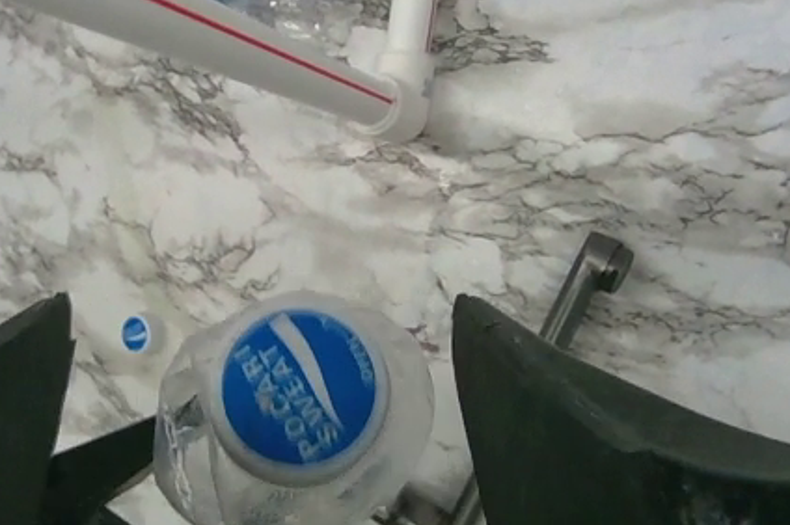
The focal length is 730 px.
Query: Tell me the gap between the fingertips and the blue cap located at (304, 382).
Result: 3.9 centimetres
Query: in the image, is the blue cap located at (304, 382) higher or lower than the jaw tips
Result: lower
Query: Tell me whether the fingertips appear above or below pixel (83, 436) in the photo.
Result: above
